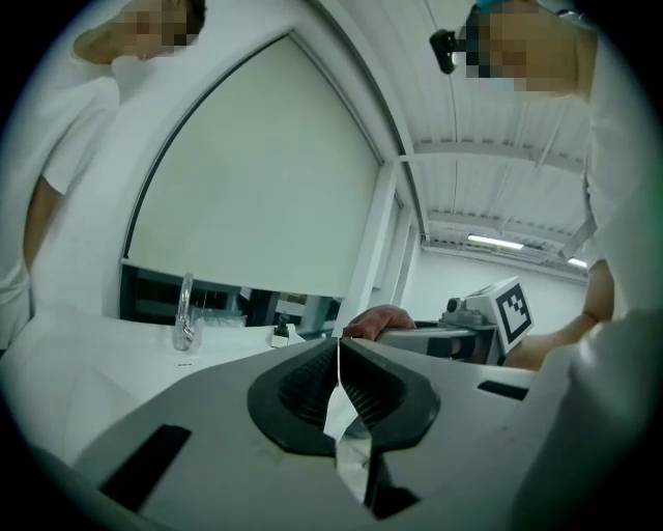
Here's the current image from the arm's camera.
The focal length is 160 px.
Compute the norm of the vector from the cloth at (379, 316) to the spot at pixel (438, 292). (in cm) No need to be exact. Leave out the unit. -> 450
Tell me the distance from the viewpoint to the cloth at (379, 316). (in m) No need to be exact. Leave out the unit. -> 0.16
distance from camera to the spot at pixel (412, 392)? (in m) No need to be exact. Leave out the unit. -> 0.05
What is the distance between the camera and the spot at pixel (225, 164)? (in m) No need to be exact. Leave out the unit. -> 0.51
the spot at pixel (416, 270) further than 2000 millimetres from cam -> yep
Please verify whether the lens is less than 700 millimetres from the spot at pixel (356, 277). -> nope
